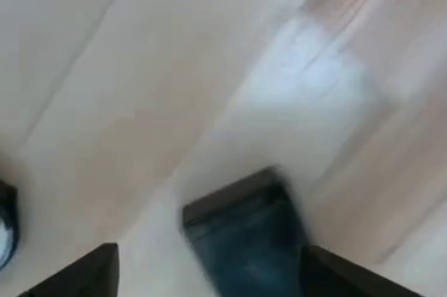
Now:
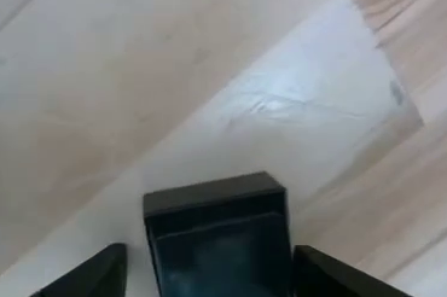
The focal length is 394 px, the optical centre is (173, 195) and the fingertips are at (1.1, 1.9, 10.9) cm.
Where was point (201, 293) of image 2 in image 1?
[241, 275]
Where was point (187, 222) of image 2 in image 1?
[217, 222]
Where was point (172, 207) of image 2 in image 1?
[204, 213]
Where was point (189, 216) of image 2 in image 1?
[216, 218]
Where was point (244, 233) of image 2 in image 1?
[262, 221]
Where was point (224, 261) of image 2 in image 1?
[253, 247]
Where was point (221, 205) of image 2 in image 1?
[240, 203]
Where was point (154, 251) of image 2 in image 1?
[198, 251]
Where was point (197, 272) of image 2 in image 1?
[236, 259]
